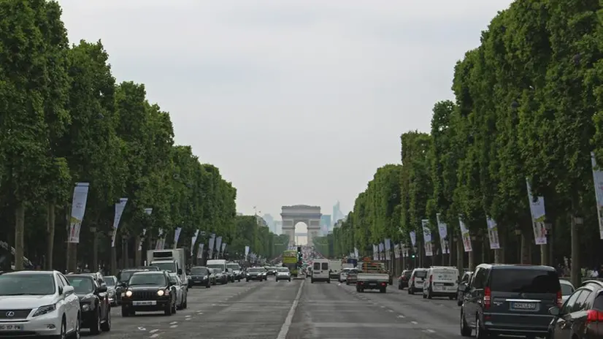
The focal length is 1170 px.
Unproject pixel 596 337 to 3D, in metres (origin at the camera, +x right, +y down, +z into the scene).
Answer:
(4.27, 2.43, 16.94)

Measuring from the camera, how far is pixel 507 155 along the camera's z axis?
52750 mm

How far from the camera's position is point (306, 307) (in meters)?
49.8

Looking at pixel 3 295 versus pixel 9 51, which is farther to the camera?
pixel 9 51

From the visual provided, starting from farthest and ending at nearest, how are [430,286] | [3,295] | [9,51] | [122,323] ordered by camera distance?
[430,286]
[9,51]
[122,323]
[3,295]

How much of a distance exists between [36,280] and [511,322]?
34.8 feet

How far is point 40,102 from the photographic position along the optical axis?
46250 millimetres

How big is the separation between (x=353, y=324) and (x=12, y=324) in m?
13.6

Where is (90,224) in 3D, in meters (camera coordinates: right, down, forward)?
(-13.53, 3.53, 75.00)

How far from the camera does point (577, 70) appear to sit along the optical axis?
1538 inches

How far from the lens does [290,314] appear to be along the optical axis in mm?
41688

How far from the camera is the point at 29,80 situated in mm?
46250

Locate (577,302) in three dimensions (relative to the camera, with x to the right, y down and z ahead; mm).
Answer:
(4451, 2140, 18922)

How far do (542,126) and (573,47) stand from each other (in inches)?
167

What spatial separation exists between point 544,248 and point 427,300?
378 inches

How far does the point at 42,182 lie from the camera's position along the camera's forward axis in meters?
49.3

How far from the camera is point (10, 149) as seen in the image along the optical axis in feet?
147

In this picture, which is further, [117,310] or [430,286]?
[430,286]

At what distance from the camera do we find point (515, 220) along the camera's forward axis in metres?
63.5

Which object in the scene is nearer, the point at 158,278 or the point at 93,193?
the point at 158,278

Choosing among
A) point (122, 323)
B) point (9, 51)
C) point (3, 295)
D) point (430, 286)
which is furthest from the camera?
point (430, 286)

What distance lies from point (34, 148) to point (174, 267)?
76.4ft

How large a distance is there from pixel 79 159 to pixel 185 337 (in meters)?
31.1
